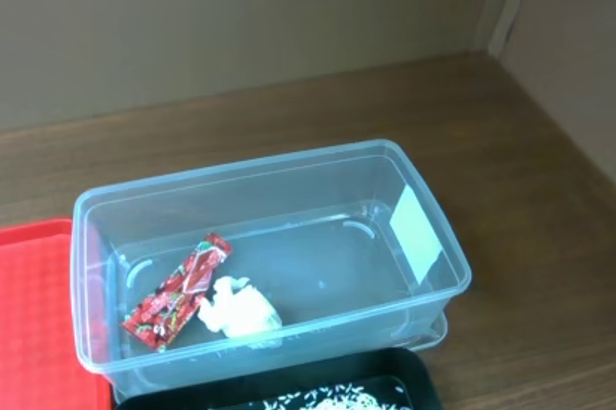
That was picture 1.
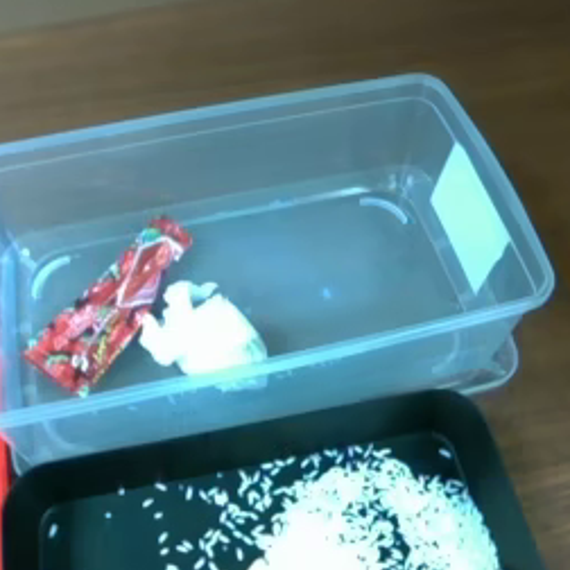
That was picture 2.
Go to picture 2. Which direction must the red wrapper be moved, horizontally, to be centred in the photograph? right
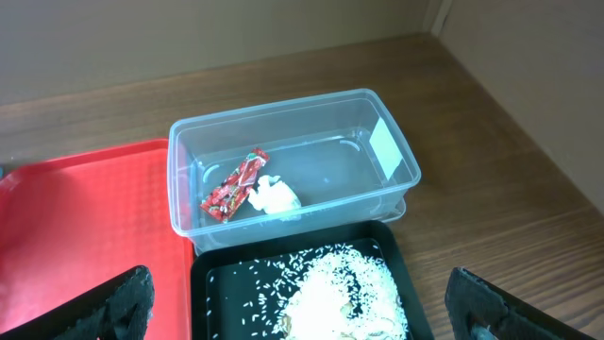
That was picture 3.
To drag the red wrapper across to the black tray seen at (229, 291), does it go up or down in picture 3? down
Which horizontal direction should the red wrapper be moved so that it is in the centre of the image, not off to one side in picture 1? right
